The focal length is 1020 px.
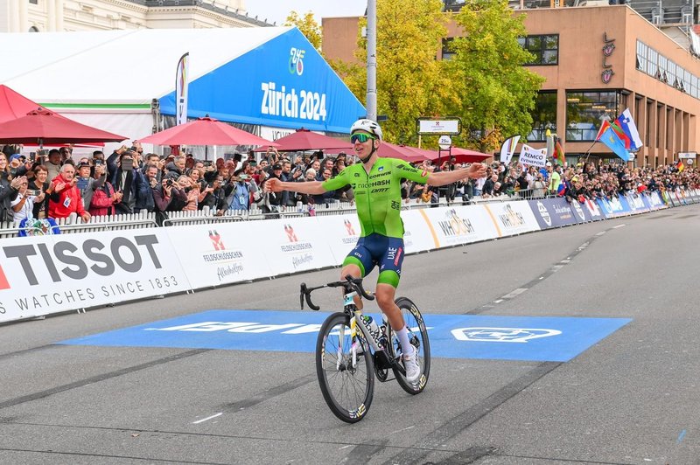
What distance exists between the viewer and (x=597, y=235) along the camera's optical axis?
2898 centimetres

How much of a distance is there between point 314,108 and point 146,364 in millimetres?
23137

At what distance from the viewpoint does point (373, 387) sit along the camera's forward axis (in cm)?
683

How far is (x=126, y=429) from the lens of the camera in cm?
661

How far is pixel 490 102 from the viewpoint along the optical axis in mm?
59688

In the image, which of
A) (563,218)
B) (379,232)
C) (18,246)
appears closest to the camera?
(379,232)

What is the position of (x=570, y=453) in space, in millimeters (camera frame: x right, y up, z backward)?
(1260, -1265, -5855)

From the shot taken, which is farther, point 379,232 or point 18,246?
point 18,246

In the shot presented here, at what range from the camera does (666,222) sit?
120 ft

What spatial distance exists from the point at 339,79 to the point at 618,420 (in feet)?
89.2

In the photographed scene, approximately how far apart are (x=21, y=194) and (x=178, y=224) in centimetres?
331

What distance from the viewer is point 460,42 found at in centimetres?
6003

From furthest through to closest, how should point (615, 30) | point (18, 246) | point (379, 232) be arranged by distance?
1. point (615, 30)
2. point (18, 246)
3. point (379, 232)

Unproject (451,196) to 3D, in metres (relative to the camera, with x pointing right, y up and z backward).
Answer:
(3.10, 1.11, -31.14)

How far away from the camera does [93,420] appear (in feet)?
22.6

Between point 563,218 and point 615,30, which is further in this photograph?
point 615,30

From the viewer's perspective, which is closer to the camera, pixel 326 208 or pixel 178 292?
pixel 178 292

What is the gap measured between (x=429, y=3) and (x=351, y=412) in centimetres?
4829

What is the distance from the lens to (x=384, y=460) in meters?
5.74

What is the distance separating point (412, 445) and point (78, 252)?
869 cm

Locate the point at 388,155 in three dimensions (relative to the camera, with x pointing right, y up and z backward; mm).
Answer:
(1023, 2035, -26875)

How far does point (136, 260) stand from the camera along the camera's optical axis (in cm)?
1468

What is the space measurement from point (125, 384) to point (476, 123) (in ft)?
176
